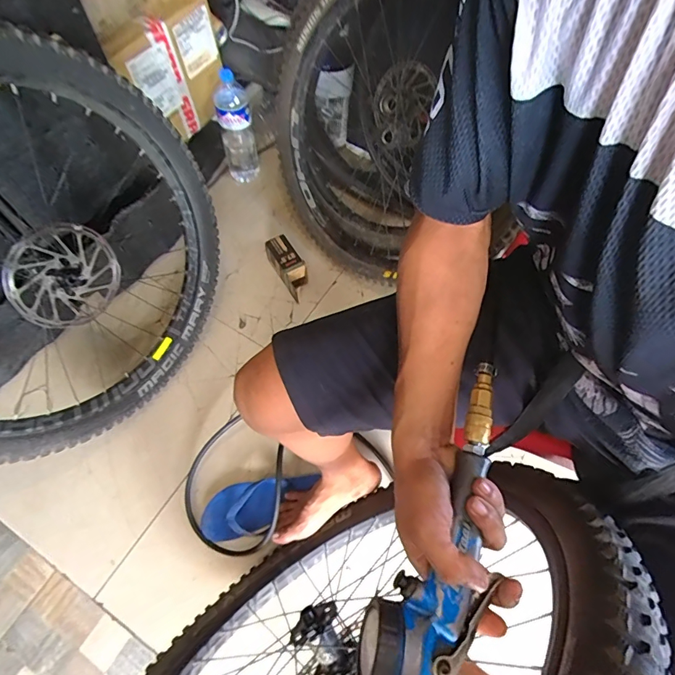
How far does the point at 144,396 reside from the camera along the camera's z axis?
93.4 cm

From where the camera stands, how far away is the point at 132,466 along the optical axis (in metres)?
0.90

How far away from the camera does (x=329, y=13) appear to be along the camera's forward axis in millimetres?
909

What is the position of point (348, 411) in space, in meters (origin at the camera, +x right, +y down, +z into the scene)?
(0.011, 0.077, 0.443)

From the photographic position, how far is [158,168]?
0.84 m

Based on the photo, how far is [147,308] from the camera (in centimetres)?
104.9

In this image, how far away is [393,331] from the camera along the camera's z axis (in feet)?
1.44

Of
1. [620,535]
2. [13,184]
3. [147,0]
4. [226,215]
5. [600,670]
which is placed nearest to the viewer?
[600,670]

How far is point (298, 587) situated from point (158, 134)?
2.902 feet

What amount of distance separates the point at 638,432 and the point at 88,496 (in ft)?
3.15

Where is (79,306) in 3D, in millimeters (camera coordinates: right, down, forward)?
(-455, -54, 749)

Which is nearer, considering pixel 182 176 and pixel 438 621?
pixel 438 621

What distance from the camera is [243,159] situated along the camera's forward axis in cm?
124.7

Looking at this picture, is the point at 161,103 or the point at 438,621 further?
the point at 161,103

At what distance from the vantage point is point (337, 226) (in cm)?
113.5

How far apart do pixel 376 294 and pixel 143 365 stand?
0.58m

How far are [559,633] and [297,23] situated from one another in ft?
3.74

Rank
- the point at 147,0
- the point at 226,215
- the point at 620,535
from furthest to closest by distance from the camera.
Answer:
1. the point at 226,215
2. the point at 147,0
3. the point at 620,535

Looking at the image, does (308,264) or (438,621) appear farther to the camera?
(308,264)

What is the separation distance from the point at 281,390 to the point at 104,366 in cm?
83.5

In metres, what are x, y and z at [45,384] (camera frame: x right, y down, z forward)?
(-0.674, 0.108, 0.979)

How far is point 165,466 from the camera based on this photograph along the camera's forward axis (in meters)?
0.91

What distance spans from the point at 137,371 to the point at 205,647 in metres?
0.54
